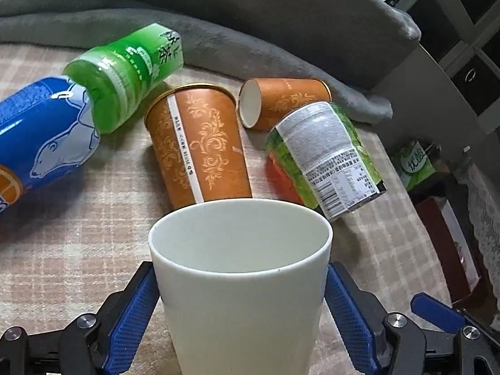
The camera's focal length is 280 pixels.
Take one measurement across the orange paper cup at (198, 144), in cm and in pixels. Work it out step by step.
Actual span ≈ 6.0 cm
Opposite edges: (154, 152), (241, 137)
Span in pixels = sqrt((241 - 154)^2 + (152 - 137)^2) = 88 px
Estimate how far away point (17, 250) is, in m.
0.125
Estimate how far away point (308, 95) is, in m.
0.262
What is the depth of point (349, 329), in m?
0.083
